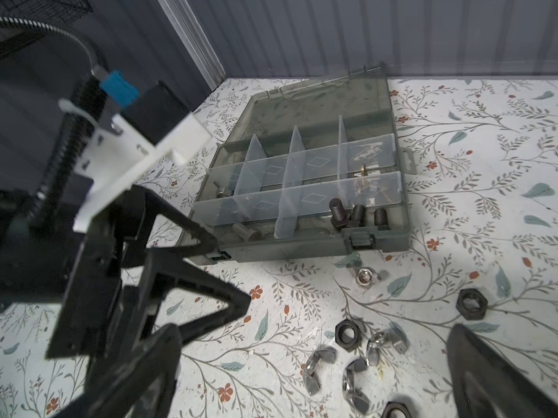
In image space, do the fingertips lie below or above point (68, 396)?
The fingertips appear above point (68, 396) in the picture.
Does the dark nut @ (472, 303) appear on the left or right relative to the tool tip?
Going by the photo, right.
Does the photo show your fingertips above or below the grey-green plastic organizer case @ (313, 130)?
In the photo, the fingertips are below the grey-green plastic organizer case @ (313, 130).
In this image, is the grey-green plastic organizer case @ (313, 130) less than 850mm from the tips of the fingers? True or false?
true
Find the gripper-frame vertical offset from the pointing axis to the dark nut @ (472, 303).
You'd move 119mm down.
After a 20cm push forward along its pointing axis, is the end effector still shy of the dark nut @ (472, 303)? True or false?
false
